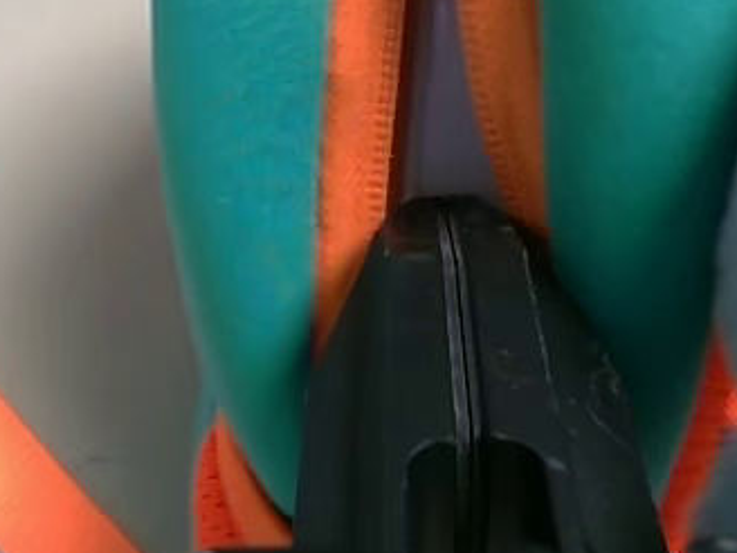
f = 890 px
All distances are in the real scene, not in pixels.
Q1. Length of the straight line joining pixel 210,97 and pixel 724,79? Roughly is fine.
A1. The distance from pixel 210,97 to pixel 724,79 is 5 cm.

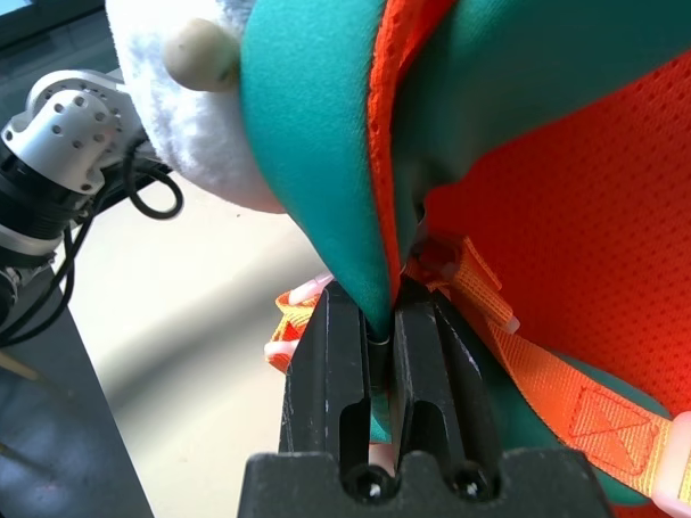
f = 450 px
Q2. Length of the straight line joining pixel 450,145 and pixel 325,325? Roughly is fine.
A2. The distance from pixel 450,145 to pixel 325,325 is 5 cm.

